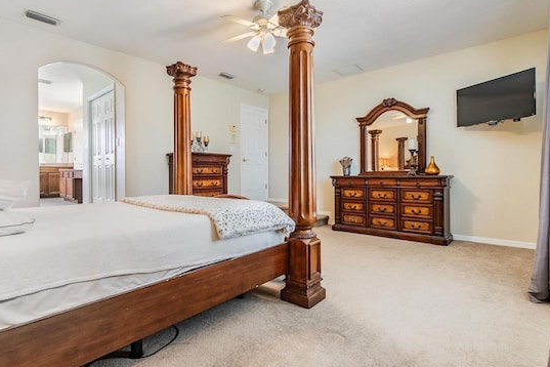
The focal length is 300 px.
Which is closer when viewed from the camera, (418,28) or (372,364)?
(372,364)

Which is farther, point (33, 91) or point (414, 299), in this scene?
point (33, 91)

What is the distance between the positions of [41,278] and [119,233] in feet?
1.08

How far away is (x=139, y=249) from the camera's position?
1368 mm

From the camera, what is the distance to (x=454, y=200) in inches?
172

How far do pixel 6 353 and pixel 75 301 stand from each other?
23 centimetres

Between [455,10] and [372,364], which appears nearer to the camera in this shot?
[372,364]

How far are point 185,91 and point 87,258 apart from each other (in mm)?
2489

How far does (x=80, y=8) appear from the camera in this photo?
111 inches

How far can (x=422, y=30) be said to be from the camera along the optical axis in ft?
11.5

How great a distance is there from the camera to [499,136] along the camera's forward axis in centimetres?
401

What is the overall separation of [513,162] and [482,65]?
1313 millimetres

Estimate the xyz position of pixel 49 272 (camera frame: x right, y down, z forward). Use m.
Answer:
(-0.83, 0.32, 1.07)

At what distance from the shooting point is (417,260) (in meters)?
3.25

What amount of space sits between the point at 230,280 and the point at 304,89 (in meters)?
1.39

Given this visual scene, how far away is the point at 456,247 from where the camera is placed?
3.87 meters

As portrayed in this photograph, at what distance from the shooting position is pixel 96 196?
203 inches

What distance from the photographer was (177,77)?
3232mm

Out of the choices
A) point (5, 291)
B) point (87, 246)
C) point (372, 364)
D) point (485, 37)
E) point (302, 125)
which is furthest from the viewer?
point (485, 37)

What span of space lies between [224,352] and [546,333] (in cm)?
181

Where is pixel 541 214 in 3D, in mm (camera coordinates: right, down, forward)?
(1918, 222, 2309)

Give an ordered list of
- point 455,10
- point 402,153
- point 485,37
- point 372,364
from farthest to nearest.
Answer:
point 402,153 → point 485,37 → point 455,10 → point 372,364

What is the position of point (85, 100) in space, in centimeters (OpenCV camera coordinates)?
(-357, -156, 546)
